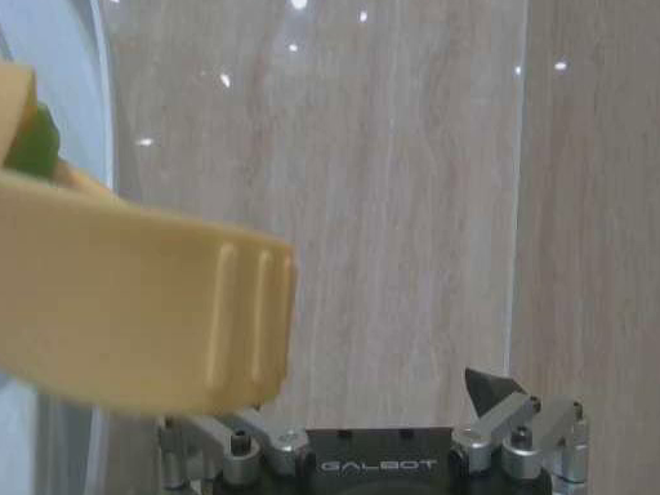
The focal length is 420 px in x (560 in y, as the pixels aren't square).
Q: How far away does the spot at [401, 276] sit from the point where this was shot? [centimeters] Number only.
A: 59.1
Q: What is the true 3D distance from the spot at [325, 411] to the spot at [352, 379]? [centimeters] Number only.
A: 4.9
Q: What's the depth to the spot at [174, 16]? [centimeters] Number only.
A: 58.2
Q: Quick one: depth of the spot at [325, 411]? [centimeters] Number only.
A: 54.4
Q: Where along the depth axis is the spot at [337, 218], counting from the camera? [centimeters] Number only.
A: 58.6
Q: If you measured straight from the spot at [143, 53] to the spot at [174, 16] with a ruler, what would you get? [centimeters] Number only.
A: 5.7
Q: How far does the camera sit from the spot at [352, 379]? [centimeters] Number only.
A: 56.4
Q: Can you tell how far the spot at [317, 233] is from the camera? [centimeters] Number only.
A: 58.1
